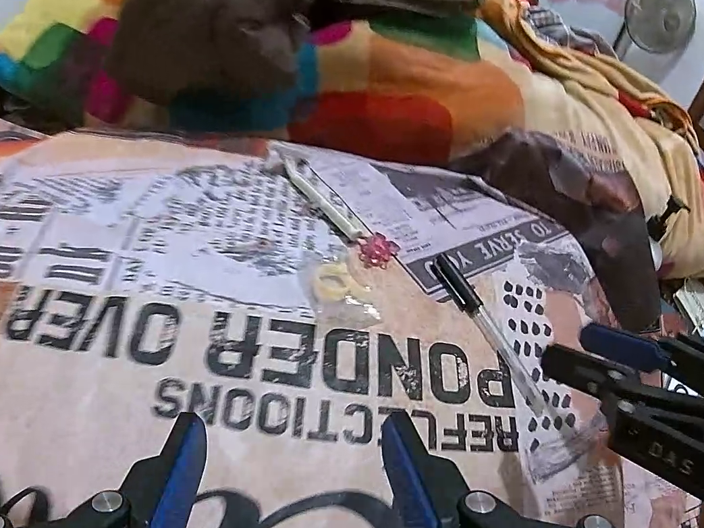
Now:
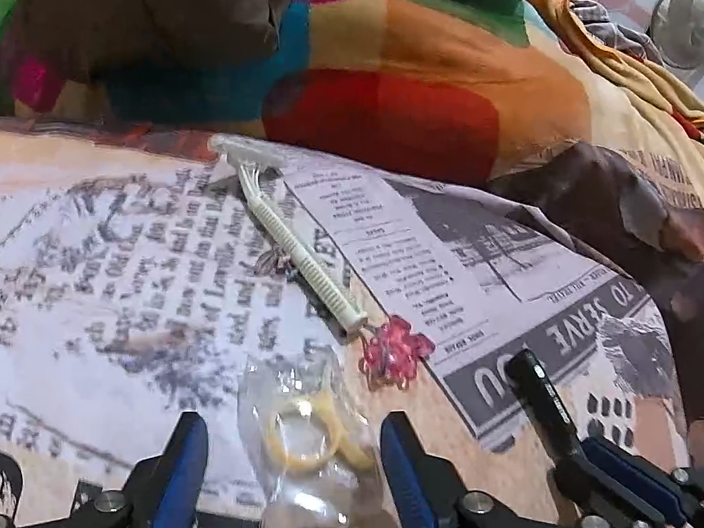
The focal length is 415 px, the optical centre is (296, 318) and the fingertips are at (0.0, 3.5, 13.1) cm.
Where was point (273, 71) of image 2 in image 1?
[294, 95]
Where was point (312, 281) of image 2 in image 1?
[331, 217]
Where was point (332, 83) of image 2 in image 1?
[335, 101]
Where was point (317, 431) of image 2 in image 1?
[340, 283]
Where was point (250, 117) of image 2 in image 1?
[278, 126]
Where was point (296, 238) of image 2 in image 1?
[321, 196]
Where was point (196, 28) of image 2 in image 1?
[250, 73]
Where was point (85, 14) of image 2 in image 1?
[172, 59]
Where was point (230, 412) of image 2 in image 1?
[294, 276]
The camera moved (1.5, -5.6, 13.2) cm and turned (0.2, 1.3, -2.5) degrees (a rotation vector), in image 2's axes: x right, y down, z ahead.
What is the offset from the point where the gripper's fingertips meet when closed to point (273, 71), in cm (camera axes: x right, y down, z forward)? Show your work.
Match in image 1: (294, 95)
Lens distortion: too large to triangulate
Estimated depth ≈ 26.1 cm
Right of the camera ≈ -1.7 cm
Down from the camera ≈ -17.7 cm
From the fingertips = (right, down, depth) - fingertips = (-1.7, -17.7, 26.1) - (0.0, 3.5, 13.1) = (-1.7, -21.2, 13.0) cm
Between the fingers? no
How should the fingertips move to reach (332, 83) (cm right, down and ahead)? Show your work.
Match in image 1: (335, 101)
Lens distortion: too large to triangulate
Estimated depth ≈ 26.4 cm
Right of the camera ≈ 2.6 cm
Down from the camera ≈ -16.9 cm
From the fingertips = (right, down, depth) - fingertips = (2.6, -16.9, 26.4) - (0.0, 3.5, 13.1) = (2.6, -20.4, 13.3) cm
Between the fingers? no
